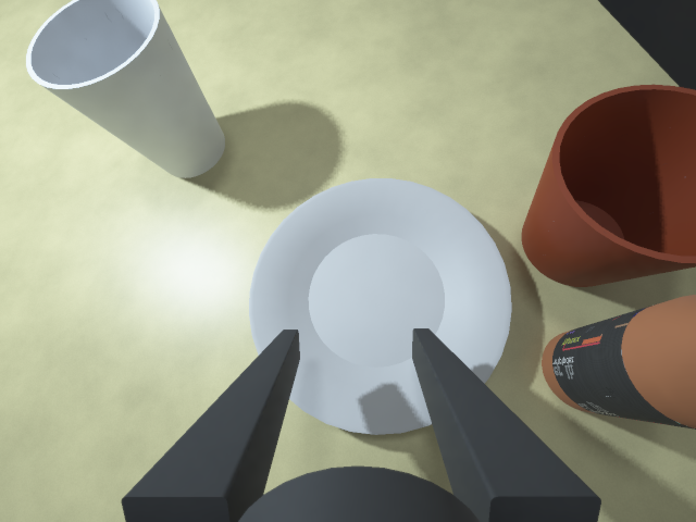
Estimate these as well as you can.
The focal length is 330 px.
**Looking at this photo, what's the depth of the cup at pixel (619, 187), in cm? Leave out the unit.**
20

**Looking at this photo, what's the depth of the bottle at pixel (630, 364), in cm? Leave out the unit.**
12

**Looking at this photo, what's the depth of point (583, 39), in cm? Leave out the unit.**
28

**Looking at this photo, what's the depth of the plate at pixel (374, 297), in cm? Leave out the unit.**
22

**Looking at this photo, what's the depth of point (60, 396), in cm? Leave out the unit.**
23

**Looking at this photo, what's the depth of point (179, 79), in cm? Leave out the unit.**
22

